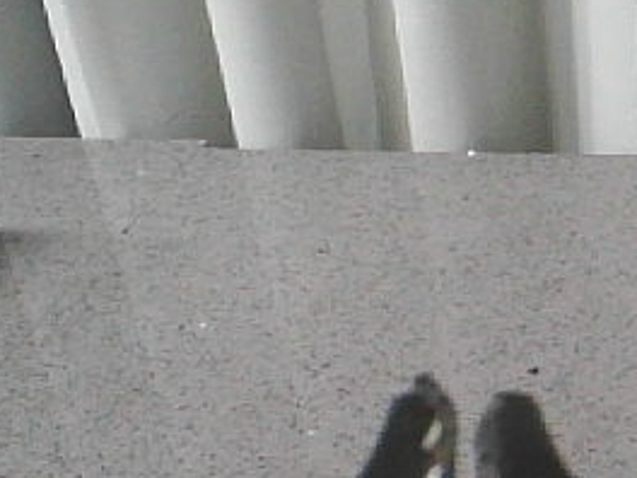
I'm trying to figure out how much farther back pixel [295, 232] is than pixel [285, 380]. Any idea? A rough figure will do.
116 millimeters

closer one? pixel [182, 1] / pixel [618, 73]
pixel [618, 73]

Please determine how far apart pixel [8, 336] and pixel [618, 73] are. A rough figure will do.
365 millimeters

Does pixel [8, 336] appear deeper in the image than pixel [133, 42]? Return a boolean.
false

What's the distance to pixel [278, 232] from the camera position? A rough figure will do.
689 millimeters

